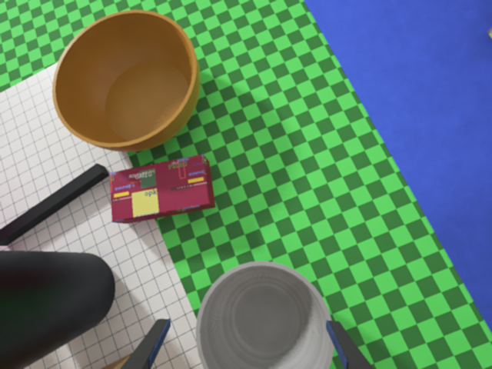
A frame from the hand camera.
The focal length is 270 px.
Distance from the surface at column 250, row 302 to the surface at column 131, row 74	24.6 cm
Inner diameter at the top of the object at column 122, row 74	12.1 cm
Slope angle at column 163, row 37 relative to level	71°
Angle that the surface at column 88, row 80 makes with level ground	64°
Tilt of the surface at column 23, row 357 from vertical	2°
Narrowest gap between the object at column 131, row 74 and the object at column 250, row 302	11.7 cm
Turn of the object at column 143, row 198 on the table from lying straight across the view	10°
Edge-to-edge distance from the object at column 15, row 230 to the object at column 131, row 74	1.9 cm
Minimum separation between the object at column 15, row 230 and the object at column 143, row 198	1.5 cm
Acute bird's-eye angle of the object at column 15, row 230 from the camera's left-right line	34°
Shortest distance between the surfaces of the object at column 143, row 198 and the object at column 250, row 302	5.4 cm
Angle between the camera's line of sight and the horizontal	77°
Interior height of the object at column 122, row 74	4.3 cm
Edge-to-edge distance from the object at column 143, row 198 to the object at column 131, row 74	1.3 cm
